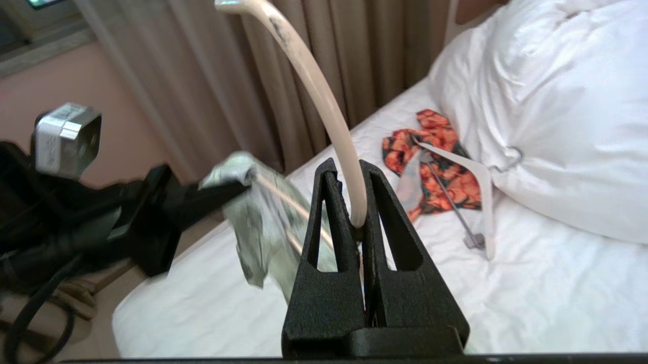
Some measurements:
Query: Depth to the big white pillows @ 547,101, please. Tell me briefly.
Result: From the lens, the big white pillows @ 547,101 is about 807 millimetres away.
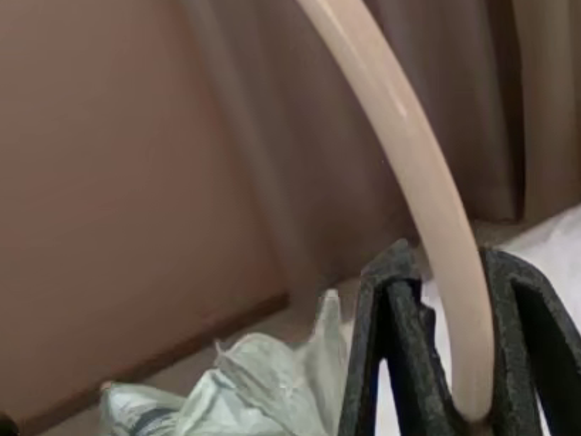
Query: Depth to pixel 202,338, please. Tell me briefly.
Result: From the lens, pixel 202,338 is about 2068 millimetres away.
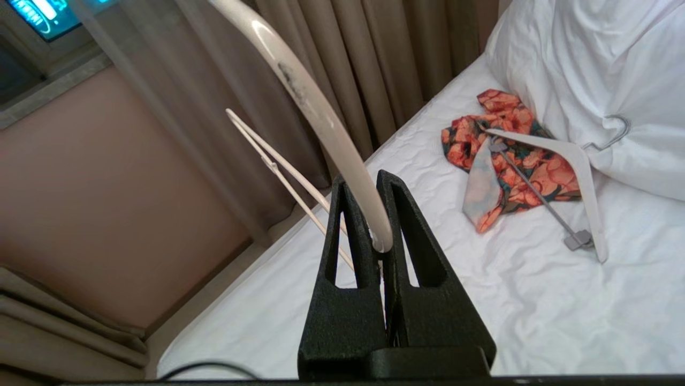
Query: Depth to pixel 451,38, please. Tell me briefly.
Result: From the lens, pixel 451,38 is about 1895 millimetres away.
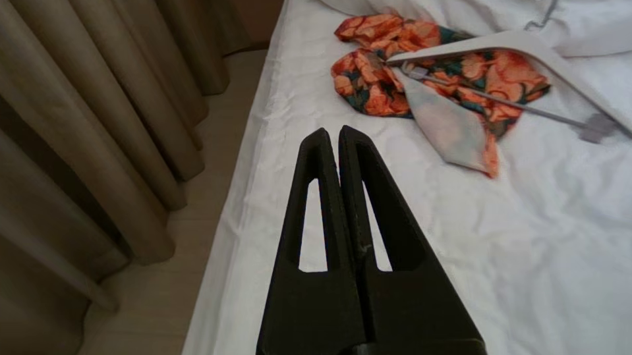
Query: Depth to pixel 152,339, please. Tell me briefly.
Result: From the lens, pixel 152,339 is about 1262 millimetres away.
